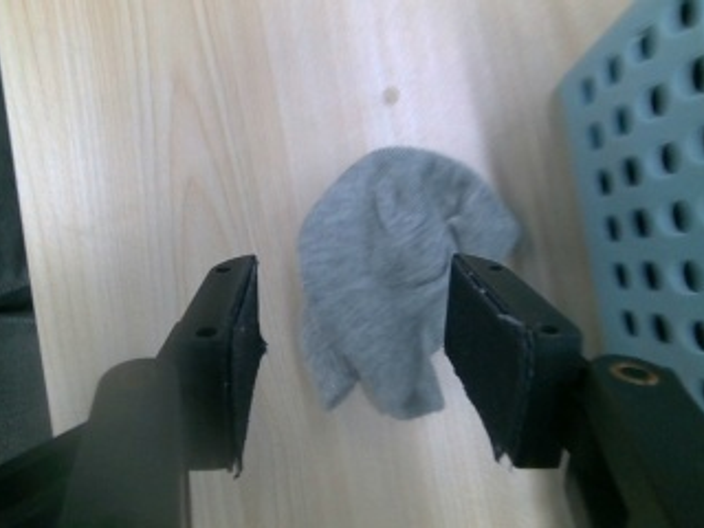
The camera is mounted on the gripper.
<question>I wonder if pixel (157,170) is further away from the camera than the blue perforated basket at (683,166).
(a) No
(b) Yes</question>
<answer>(b) Yes</answer>
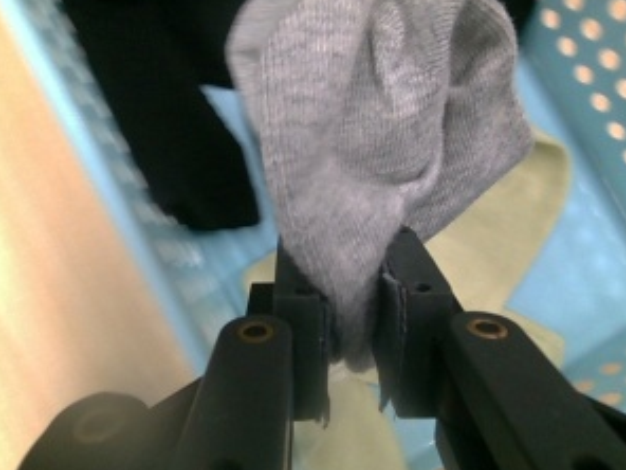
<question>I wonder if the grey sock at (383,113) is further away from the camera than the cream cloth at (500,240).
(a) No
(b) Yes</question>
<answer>(a) No</answer>
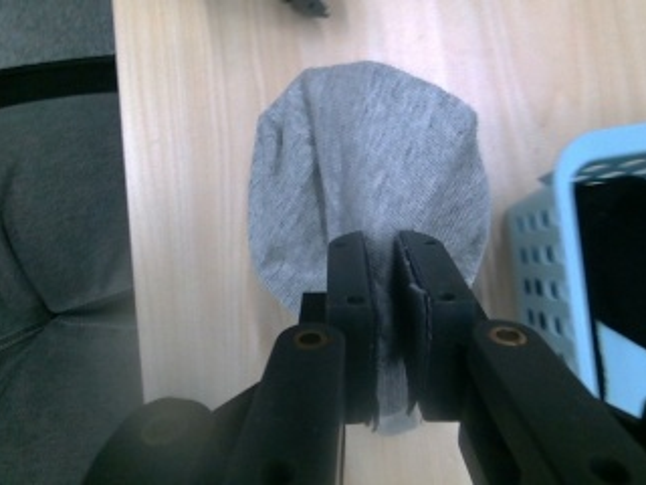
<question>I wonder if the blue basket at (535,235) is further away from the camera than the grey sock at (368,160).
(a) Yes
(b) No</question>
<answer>(a) Yes</answer>
